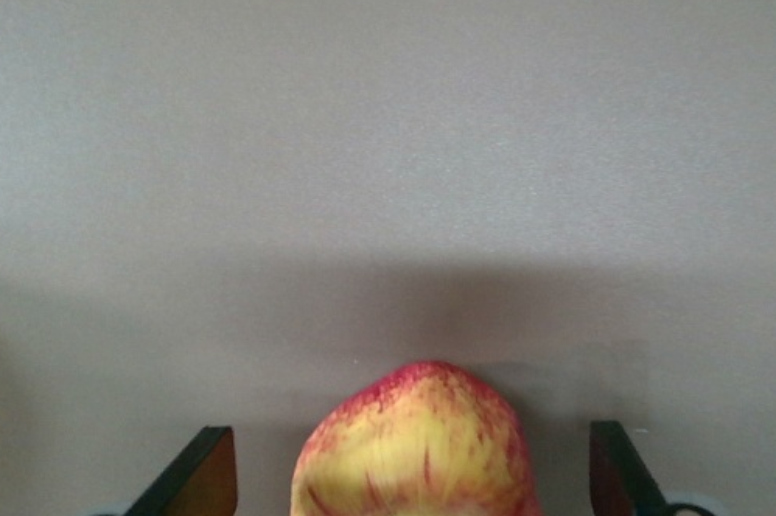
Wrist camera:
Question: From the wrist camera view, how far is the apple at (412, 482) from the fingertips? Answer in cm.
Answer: 1.9 cm

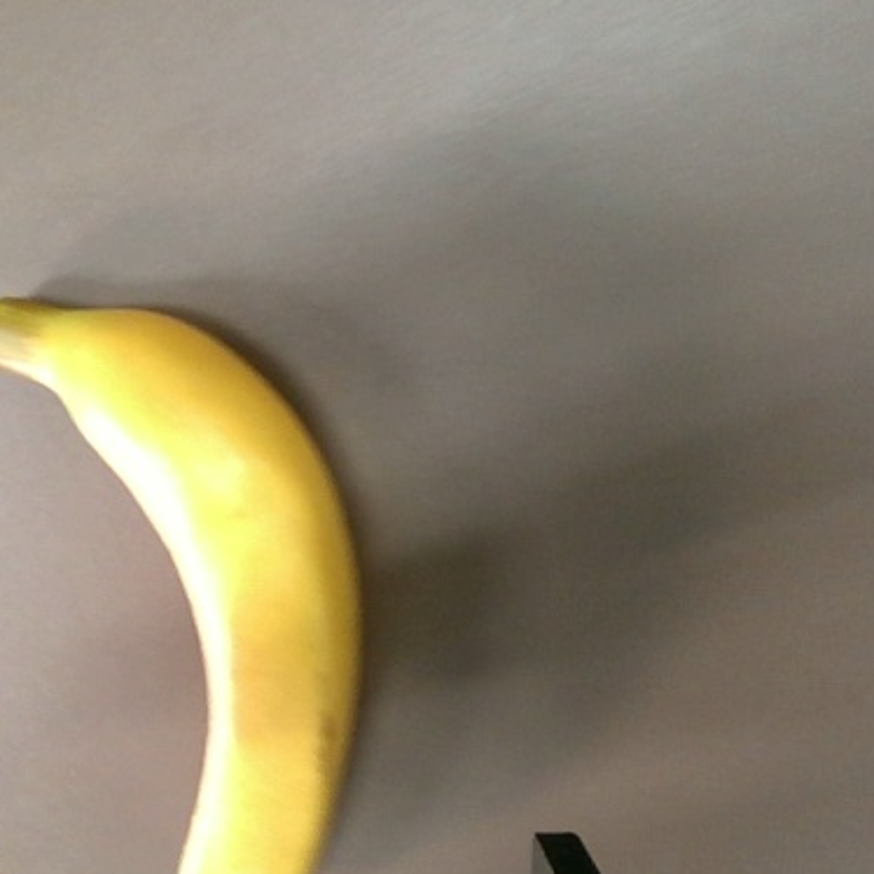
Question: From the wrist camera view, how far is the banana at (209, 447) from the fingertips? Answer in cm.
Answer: 8.6 cm

